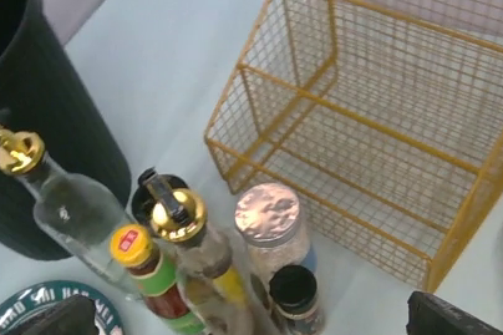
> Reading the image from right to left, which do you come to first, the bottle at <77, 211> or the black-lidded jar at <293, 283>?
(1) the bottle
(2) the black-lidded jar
(2)
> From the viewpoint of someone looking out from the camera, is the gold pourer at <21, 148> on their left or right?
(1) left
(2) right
(1)
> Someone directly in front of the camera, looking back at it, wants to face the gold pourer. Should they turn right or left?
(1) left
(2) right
(2)
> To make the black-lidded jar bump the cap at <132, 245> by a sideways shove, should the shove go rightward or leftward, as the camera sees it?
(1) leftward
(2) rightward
(1)
